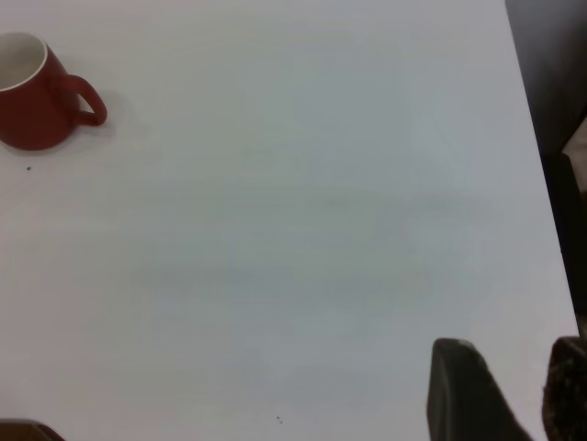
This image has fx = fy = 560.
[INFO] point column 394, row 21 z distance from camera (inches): 26.1
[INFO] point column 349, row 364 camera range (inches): 18.4
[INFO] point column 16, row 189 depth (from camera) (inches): 22.1
